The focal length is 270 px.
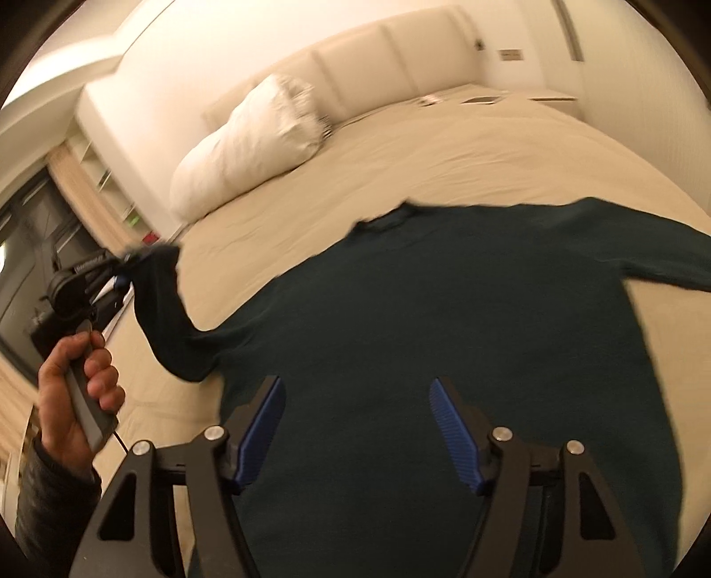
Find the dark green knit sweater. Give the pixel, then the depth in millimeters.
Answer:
[445, 356], 234 millimeters

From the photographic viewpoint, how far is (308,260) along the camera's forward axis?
45.6cm

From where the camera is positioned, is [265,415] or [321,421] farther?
[321,421]

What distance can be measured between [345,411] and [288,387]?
0.080 m

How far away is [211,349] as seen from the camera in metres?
0.367

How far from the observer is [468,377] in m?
0.212

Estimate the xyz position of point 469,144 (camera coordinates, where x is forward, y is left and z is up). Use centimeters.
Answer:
(54.2, -27.8, 39.3)

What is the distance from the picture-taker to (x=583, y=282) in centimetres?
20.1

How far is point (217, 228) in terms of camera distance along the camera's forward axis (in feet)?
3.173

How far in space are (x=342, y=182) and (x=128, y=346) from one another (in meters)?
0.853

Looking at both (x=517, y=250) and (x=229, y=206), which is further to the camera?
(x=229, y=206)

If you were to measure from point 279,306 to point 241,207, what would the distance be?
81.3 cm

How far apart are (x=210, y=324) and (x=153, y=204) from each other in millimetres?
2072

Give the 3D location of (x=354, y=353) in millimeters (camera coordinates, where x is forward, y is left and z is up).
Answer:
(278, 0, -49)

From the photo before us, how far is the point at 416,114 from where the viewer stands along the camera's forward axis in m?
0.957

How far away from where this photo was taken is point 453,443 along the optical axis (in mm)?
87

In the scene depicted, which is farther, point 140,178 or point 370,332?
point 140,178

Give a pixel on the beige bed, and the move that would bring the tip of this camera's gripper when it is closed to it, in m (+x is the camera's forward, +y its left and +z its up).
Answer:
[445,151], offset (0.430, -0.216, 0.407)

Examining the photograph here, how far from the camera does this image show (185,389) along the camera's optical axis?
1.247 ft
